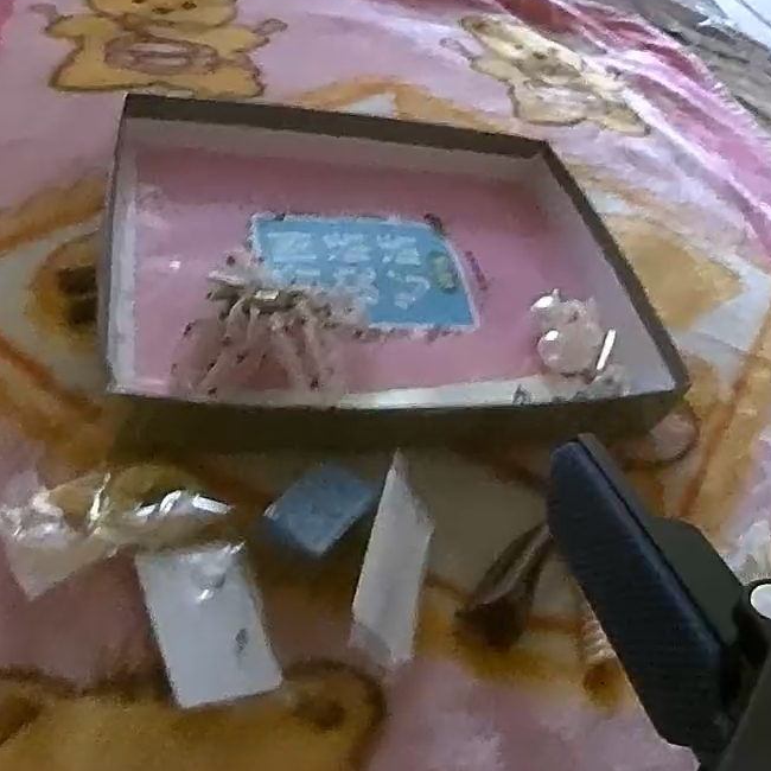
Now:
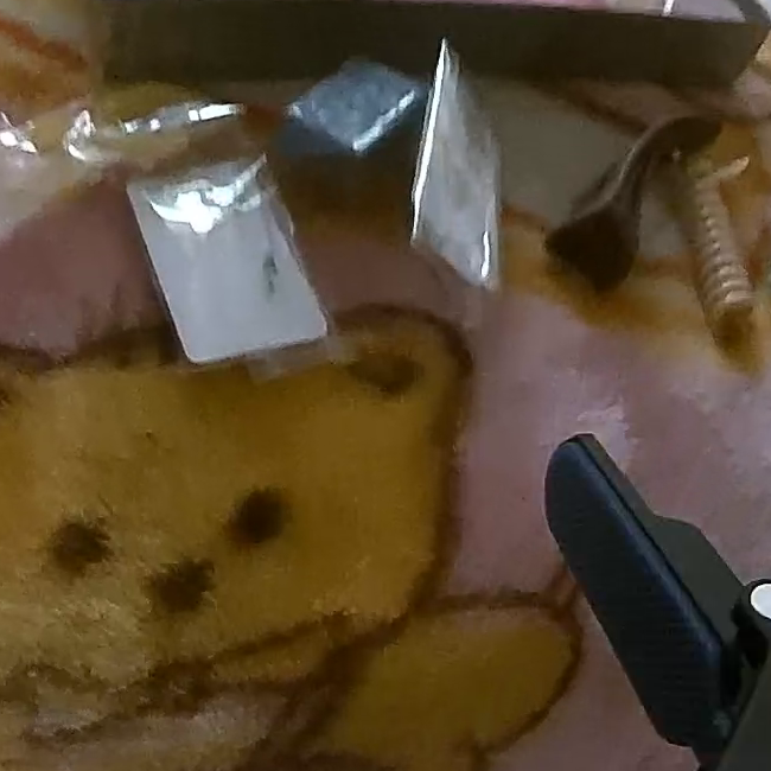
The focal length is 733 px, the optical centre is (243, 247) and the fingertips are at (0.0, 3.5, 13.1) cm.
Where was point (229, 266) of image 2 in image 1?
[211, 633]
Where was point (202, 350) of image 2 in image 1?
[187, 697]
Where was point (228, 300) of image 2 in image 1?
[209, 659]
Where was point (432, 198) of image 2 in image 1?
[367, 603]
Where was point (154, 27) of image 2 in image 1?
[161, 421]
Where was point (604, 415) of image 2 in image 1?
[481, 746]
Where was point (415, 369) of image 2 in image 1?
[343, 712]
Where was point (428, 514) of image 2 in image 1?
out of view
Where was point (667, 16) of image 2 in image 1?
[591, 395]
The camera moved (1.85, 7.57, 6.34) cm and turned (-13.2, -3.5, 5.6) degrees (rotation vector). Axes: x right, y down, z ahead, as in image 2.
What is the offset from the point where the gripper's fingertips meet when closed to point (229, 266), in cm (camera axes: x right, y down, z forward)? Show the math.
Match in image 1: (211, 633)
Lens distortion: too large to triangulate
Depth ≈ 19.8 cm
Right of the camera = (x - centre x) · depth / focal length = (229 - 243) · 19.8 / 733 = -0.4 cm
Down from the camera = (y - centre y) · depth / focal length = (266 - 247) · 19.8 / 733 = 0.5 cm
From the fingertips = (right, down, depth) - fingertips = (-0.4, 0.5, 19.8) - (0.0, 3.5, 13.1) = (-0.4, -3.0, 6.7) cm
Is that point where the fingertips would close? no
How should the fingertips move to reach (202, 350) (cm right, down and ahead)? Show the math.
Match in image 1: (187, 697)
Lens distortion: too large to triangulate
Depth ≈ 18.3 cm
Right of the camera = (x - centre x) · depth / focal length = (202 - 243) · 18.3 / 733 = -1.0 cm
Down from the camera = (y - centre y) · depth / focal length = (350 - 247) · 18.3 / 733 = 2.6 cm
From the fingertips = (right, down, depth) - fingertips = (-1.0, 2.6, 18.3) - (0.0, 3.5, 13.1) = (-1.0, -0.9, 5.2) cm
Is that point where the fingertips would close? no
